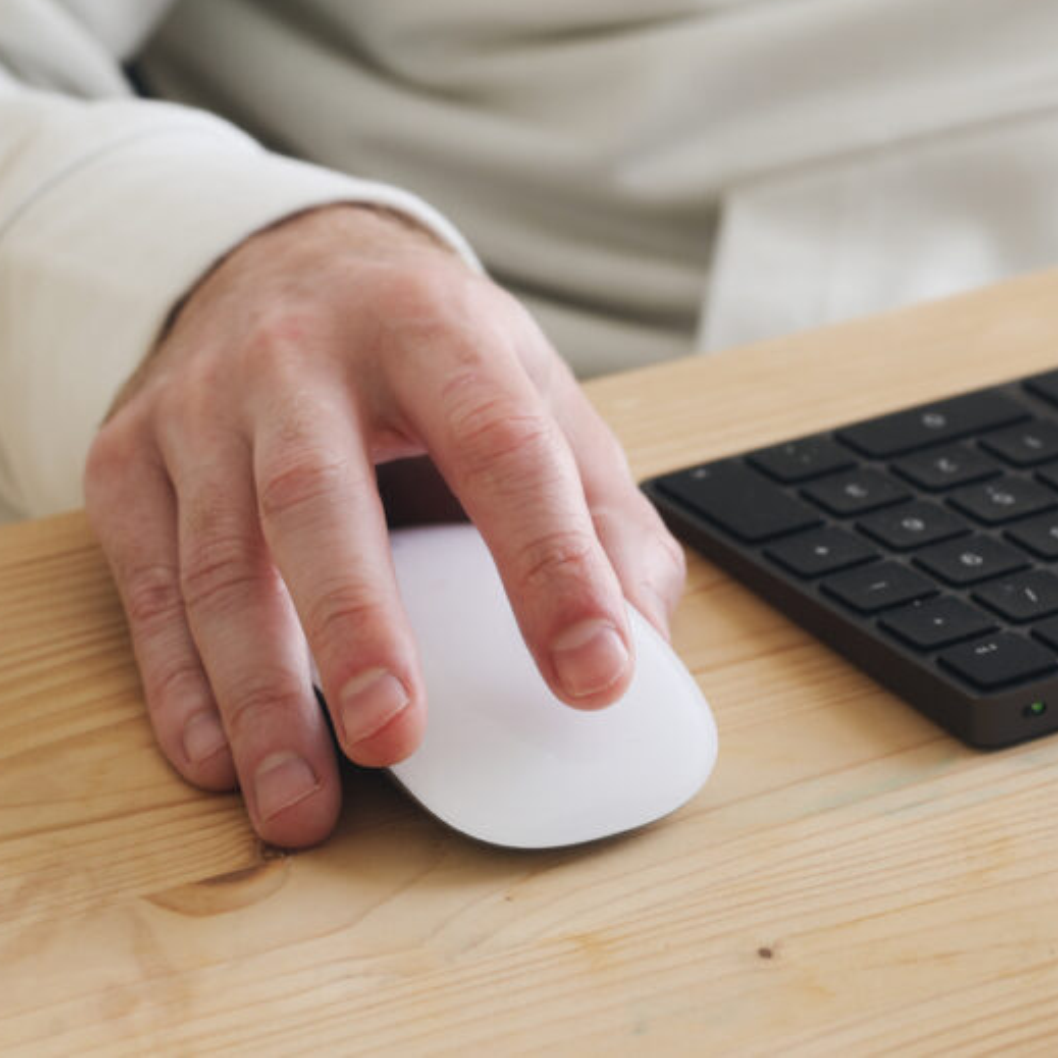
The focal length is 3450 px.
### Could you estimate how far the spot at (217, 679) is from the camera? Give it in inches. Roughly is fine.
26

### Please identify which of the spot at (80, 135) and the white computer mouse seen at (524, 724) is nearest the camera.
white computer mouse seen at (524, 724)

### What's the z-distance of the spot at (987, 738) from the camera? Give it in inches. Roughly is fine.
25

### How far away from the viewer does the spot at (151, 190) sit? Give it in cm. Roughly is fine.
80

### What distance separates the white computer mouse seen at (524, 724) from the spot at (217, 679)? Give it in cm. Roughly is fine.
6

